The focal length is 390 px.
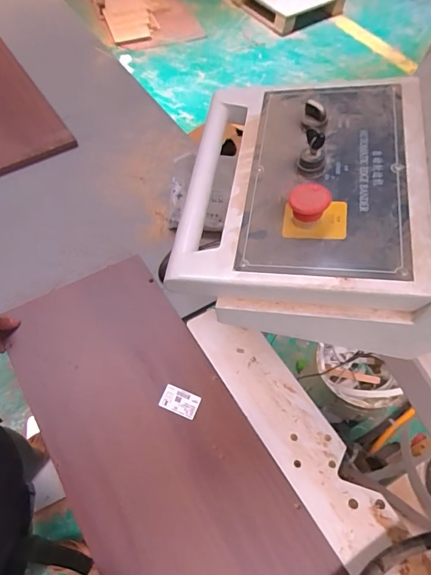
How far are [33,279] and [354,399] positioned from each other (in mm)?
972

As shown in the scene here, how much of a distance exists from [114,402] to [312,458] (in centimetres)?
32.1

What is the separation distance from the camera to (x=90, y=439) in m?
0.571

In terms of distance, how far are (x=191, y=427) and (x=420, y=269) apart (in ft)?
1.273

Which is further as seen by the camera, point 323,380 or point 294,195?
point 323,380

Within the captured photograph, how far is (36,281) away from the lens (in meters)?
0.778

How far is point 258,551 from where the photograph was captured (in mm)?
512

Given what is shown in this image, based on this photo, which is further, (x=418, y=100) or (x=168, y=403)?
(x=168, y=403)

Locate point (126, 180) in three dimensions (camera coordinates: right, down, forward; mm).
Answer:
(-209, -240, 927)

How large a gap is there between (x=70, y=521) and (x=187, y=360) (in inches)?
39.94

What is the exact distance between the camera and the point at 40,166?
3.004ft

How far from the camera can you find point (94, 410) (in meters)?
0.601

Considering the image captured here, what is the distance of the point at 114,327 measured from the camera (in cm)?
68.0

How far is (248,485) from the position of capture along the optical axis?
0.558 metres

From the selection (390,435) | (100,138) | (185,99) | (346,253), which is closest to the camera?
(346,253)

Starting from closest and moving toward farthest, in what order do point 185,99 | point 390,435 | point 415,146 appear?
point 415,146
point 390,435
point 185,99

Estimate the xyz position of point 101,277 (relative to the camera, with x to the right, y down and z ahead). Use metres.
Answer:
(-0.220, -0.018, 0.742)

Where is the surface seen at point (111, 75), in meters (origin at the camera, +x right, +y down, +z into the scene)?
(-0.305, -0.601, 1.197)

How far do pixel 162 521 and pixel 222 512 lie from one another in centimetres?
8.9

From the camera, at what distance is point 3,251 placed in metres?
0.798

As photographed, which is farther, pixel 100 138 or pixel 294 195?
pixel 100 138

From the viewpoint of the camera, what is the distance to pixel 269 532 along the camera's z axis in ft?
1.725

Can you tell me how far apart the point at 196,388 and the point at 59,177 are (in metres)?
0.599
